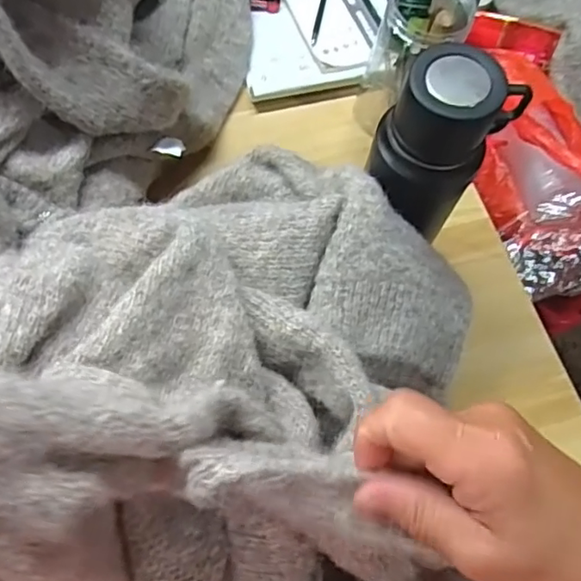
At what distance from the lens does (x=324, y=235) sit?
428 mm

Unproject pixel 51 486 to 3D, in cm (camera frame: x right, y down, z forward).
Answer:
(-8.8, 7.2, 19.8)

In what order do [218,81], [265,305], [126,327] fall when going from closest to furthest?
[126,327] < [265,305] < [218,81]

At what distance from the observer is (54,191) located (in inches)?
20.03

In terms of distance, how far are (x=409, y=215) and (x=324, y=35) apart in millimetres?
356

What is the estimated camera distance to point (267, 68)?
2.346 feet

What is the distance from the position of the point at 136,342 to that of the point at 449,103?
0.262 m

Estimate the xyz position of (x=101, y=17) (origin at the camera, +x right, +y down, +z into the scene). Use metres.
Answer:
(-0.171, -0.244, 0.517)

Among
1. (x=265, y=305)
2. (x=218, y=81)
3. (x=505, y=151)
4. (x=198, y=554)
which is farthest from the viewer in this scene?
(x=505, y=151)

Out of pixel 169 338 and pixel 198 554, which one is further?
pixel 169 338

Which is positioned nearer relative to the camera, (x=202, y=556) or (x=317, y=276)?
(x=202, y=556)

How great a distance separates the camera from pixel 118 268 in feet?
1.346

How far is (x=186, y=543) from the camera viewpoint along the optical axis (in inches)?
10.66

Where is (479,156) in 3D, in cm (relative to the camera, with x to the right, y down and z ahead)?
(14.1, -10.0, 44.8)

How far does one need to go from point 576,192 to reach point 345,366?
0.437m

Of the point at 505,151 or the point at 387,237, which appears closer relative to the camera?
the point at 387,237

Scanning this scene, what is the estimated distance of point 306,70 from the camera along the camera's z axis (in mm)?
712

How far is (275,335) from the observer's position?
0.390 meters

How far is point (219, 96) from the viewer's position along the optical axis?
2.178ft

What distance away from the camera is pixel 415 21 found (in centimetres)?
57.2

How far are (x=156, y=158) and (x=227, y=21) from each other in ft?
0.681

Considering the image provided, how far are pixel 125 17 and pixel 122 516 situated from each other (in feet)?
1.512

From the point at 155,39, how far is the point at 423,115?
341 millimetres
